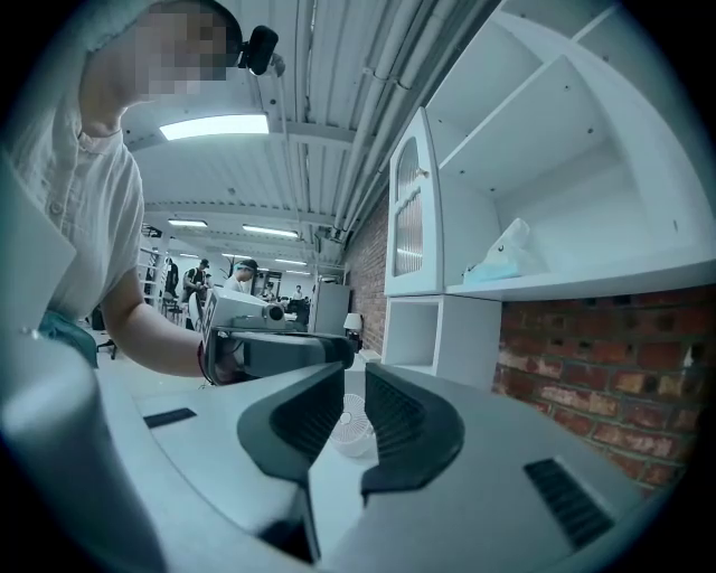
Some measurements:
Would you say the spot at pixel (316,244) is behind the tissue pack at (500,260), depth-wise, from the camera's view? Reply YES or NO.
YES
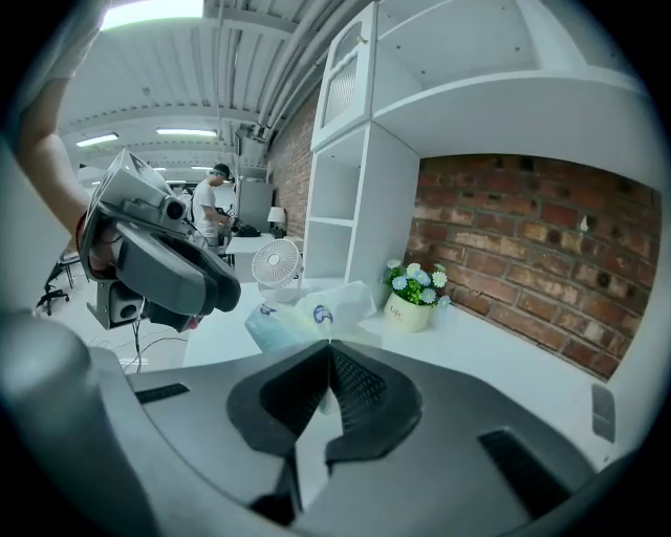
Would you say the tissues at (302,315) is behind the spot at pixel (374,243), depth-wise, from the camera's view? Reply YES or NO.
NO
